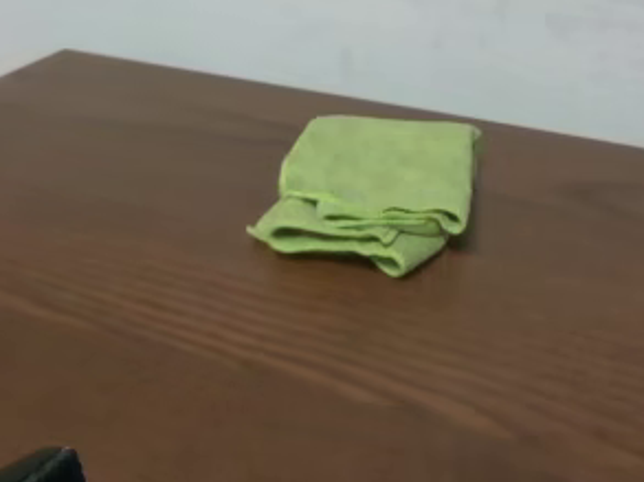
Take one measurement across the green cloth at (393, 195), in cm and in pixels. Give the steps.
Physical size ≈ 11.7 cm
Edge pixels: (279, 183), (469, 204)
Size in the image = √((469 − 279)² + (204 − 183)²) = 191 px
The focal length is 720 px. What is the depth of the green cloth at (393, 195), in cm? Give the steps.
Depth = focal length × physical size / size in the image = 720 × 11.7 / 191 = 44.1 cm
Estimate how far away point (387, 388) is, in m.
0.347
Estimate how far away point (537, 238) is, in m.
0.470
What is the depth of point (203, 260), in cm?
42.6
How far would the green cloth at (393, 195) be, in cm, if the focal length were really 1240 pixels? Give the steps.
Depth = focal length × physical size / size in the image = 1240 × 11.7 / 191 = 76.0 cm
